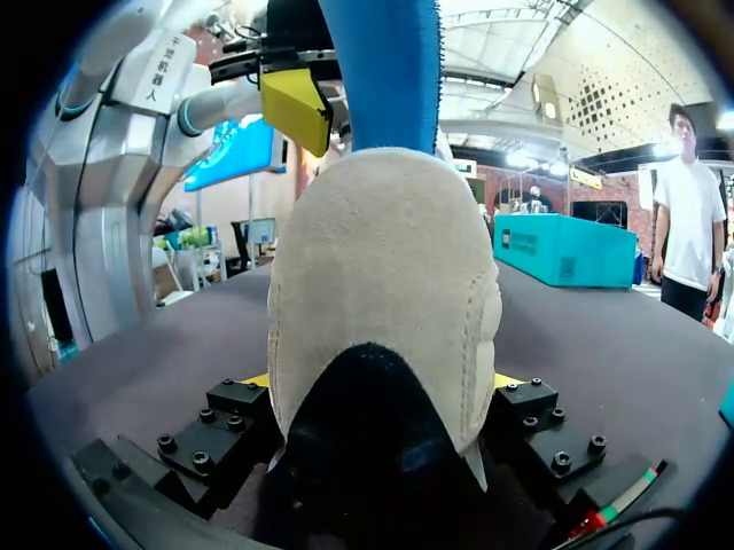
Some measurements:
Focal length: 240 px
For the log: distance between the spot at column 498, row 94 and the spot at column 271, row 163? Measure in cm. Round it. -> About 594cm.
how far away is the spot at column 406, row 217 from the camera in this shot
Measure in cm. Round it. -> About 6cm.
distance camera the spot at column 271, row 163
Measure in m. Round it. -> About 1.12m.
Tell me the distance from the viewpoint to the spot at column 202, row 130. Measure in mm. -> About 401mm.
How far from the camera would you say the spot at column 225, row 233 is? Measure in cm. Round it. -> About 255cm.
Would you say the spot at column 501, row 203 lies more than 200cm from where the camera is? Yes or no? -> Yes.
